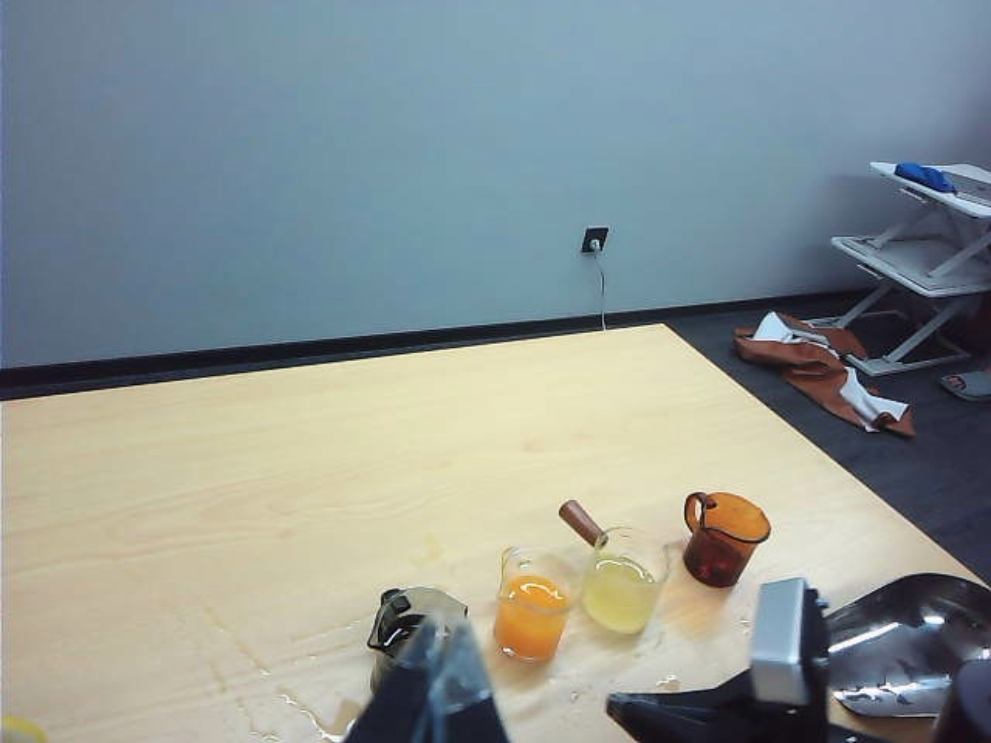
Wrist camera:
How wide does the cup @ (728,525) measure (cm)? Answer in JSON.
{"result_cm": 5.9}
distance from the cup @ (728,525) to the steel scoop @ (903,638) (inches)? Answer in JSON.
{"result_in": 6.2}
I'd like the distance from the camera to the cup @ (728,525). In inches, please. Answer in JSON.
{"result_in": 23.9}
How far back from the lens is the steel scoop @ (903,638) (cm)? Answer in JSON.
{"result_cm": 56.6}
